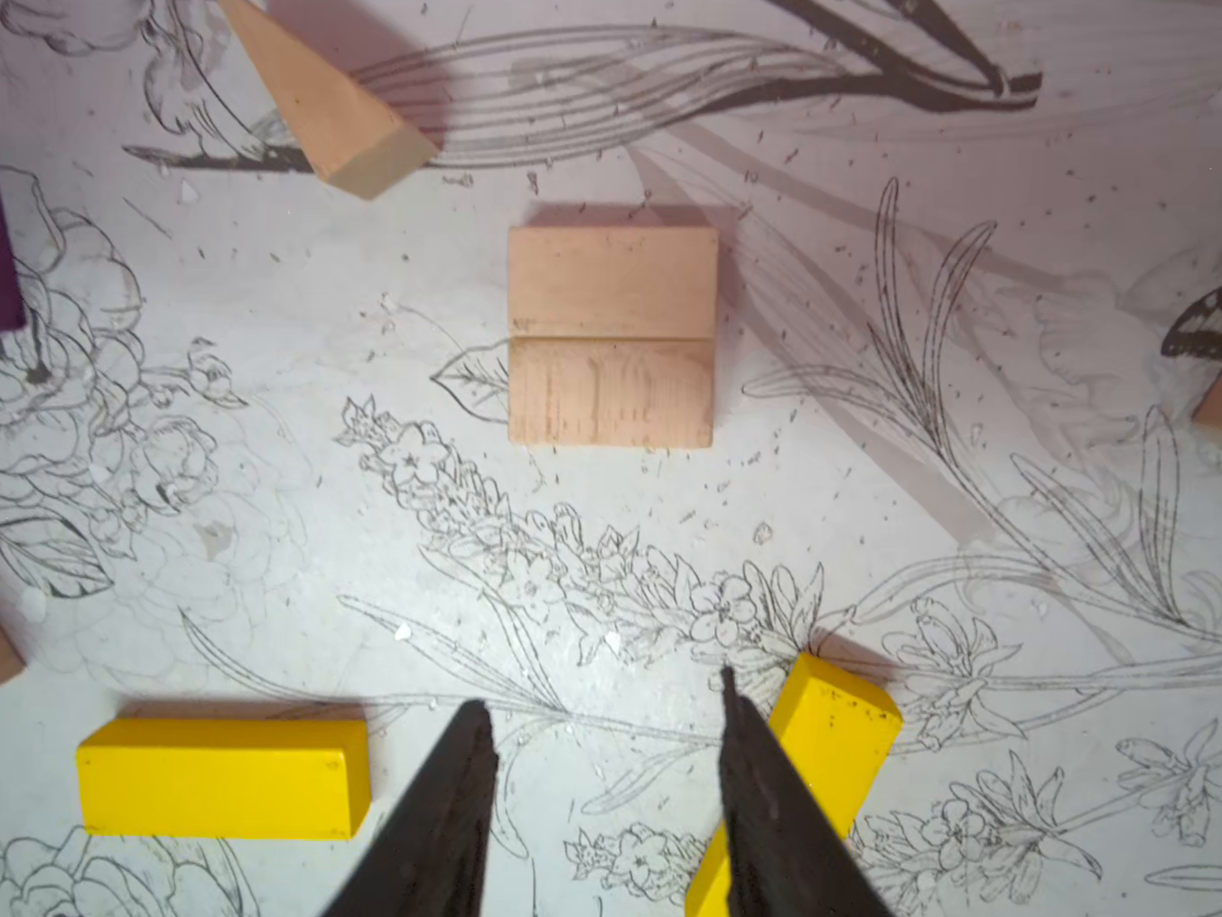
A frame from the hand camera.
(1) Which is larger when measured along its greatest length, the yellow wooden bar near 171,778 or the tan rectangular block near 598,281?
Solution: The yellow wooden bar
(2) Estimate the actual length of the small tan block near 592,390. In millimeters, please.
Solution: 59 millimeters
